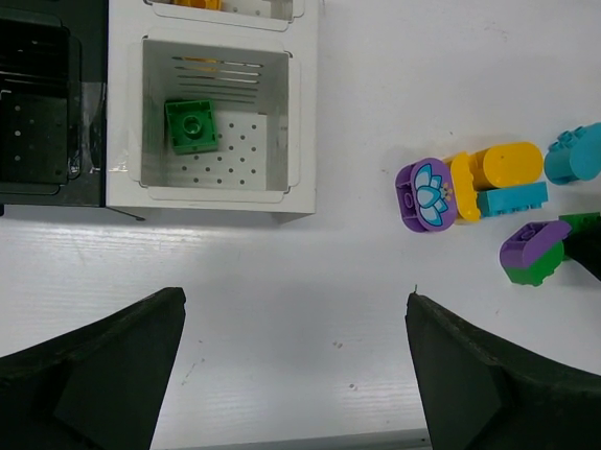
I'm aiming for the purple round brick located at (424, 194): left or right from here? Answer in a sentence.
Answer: Relative to the end effector, the purple round brick located at (424, 194) falls on the right.
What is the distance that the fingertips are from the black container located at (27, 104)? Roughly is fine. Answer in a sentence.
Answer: The distance from the fingertips to the black container located at (27, 104) is 26 centimeters.
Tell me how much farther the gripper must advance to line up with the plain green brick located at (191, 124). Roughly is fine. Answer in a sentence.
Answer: The approach depth from the fingertips to the plain green brick located at (191, 124) is about 18 centimeters.
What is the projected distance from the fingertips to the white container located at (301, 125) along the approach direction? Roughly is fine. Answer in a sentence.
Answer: In the pointing direction, the distance still to close between the jaws and the white container located at (301, 125) is 11 centimeters.
